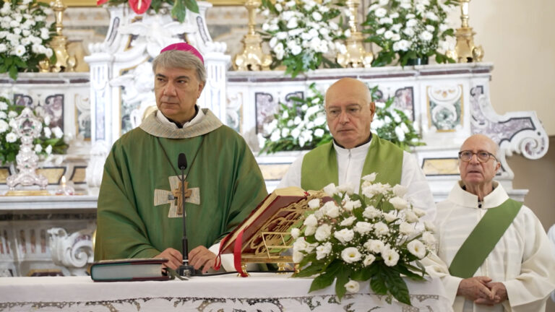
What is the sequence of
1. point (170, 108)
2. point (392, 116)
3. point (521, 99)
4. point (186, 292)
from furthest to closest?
point (521, 99) > point (392, 116) > point (170, 108) > point (186, 292)

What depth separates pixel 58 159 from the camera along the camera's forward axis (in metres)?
7.18

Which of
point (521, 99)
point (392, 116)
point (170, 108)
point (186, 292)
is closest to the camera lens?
point (186, 292)

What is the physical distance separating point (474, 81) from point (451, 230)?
2672 millimetres

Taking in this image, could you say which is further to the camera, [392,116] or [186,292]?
[392,116]

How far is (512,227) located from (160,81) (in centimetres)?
209

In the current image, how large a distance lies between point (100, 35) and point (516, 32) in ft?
13.6

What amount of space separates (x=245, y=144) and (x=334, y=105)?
53 cm

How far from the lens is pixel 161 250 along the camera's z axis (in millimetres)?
4020

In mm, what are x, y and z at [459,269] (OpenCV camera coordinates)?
(981, 610, 4566)

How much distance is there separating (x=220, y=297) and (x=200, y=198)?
1.10 meters

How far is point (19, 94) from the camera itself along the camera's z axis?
736 cm

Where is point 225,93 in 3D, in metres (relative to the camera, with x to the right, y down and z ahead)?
(-0.43, -0.52, 7.01)

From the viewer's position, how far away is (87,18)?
8.38 m

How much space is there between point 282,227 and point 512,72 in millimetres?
5630

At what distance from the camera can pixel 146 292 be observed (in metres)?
3.02

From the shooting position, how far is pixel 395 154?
15.0 feet

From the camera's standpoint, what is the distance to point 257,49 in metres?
7.47

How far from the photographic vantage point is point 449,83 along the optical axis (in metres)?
7.11

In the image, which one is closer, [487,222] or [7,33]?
[487,222]

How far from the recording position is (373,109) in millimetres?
4598

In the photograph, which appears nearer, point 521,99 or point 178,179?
point 178,179

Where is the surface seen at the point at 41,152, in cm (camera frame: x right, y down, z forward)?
(-199, -3, 712)
